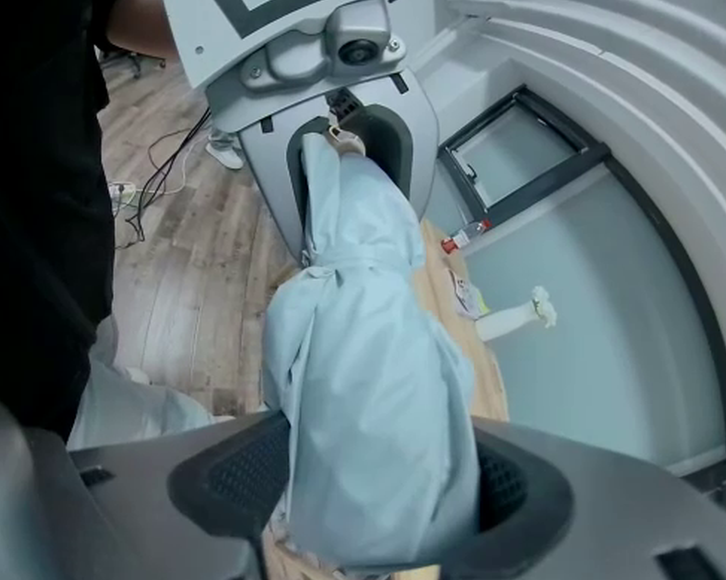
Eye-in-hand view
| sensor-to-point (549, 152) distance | 110.8 centimeters |
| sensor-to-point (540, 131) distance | 116.2 centimeters |
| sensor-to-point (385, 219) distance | 12.2 centimeters |
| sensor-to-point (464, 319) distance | 80.0 centimeters |
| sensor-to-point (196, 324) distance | 82.3 centimeters |
